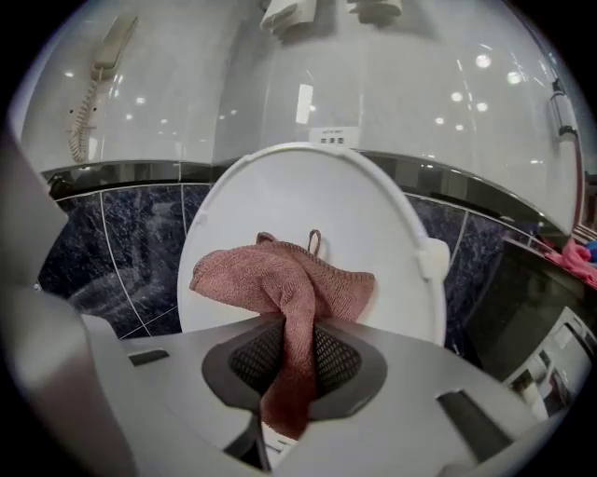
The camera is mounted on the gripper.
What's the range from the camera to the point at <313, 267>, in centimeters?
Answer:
It's about 10.3 centimeters away.
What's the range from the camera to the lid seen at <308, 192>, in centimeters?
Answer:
It's about 10.3 centimeters away.
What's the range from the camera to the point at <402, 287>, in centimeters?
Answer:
It's about 7.5 centimeters away.
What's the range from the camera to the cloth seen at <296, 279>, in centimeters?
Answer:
It's about 9.5 centimeters away.
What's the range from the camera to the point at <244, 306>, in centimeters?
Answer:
It's about 9.8 centimeters away.
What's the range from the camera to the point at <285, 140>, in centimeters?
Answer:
It's about 27.5 centimeters away.
